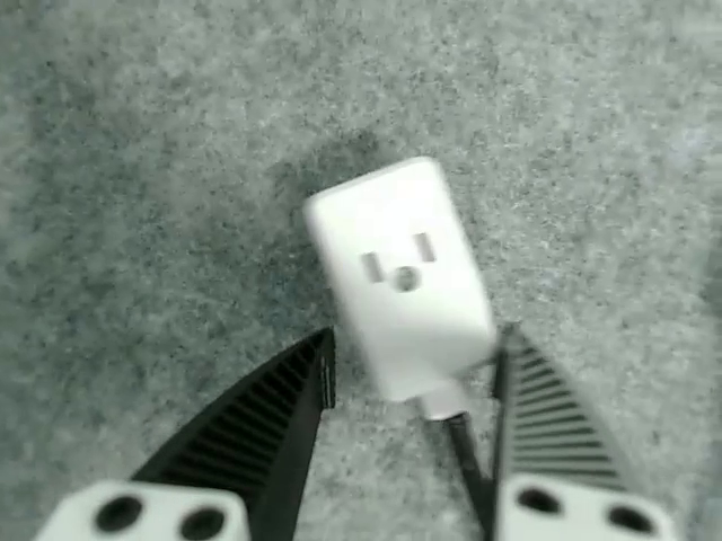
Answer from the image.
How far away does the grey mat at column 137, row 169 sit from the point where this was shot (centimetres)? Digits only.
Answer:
12.7
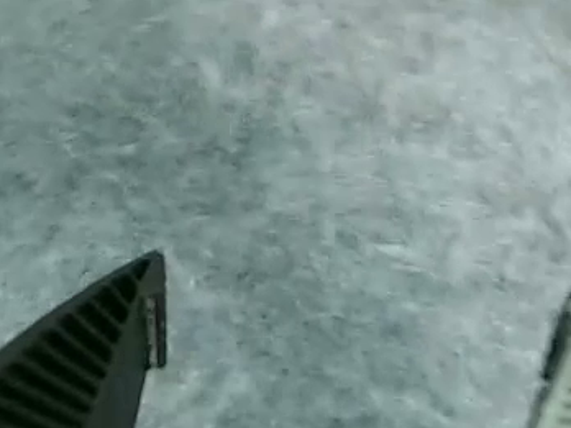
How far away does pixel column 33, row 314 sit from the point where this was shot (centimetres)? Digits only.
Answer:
17.0
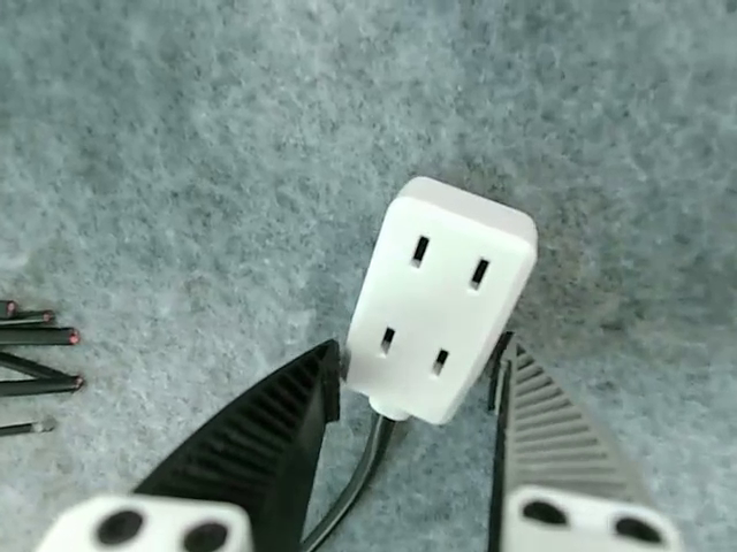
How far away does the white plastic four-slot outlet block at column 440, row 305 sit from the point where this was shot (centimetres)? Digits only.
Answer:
10.7
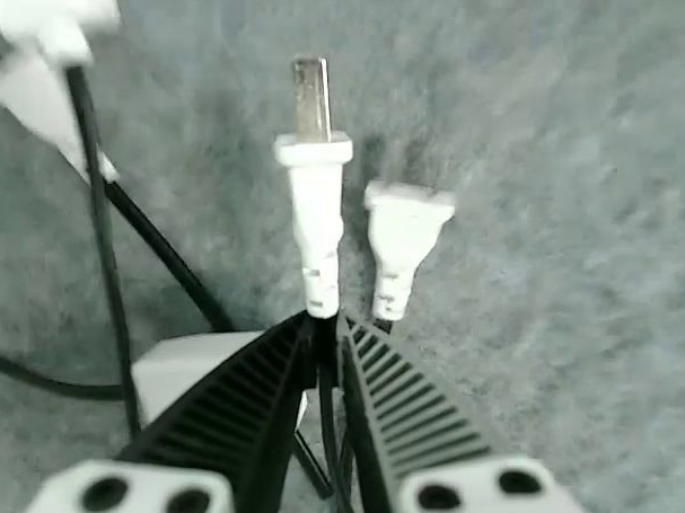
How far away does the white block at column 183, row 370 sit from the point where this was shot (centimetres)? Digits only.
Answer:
15.1
